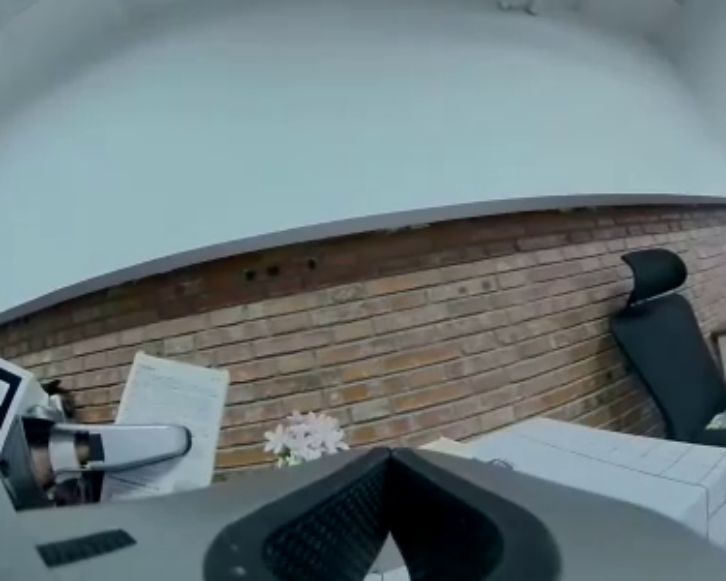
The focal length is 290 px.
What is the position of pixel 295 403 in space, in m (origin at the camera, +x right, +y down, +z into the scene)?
(-0.198, 0.324, 0.800)

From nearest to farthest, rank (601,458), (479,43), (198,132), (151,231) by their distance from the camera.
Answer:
(601,458)
(151,231)
(198,132)
(479,43)

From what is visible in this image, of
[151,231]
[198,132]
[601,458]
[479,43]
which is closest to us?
[601,458]

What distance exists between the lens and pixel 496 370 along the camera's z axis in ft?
2.72

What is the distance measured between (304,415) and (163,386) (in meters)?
0.57

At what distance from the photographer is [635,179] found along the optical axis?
0.92 meters

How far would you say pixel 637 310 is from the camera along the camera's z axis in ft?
2.64

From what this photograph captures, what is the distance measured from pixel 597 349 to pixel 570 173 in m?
0.65

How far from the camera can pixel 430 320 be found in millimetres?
875

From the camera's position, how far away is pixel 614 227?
1.00 m

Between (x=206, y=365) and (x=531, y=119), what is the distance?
4.790 ft

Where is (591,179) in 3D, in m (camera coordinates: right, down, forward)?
(0.854, -0.437, 0.895)

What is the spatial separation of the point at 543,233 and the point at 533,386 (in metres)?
0.56

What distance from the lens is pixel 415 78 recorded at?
1.00m

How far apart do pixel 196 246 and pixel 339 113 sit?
63.4 centimetres

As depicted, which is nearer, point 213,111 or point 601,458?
point 601,458

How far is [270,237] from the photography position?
2.687 ft

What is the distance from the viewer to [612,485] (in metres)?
0.31

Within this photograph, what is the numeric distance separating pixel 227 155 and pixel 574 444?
1.24 metres

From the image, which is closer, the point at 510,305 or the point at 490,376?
the point at 490,376

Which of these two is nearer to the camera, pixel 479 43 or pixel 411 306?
pixel 411 306

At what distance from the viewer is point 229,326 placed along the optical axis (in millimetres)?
864

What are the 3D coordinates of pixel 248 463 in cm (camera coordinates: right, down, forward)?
(-34.1, 50.0, 74.8)
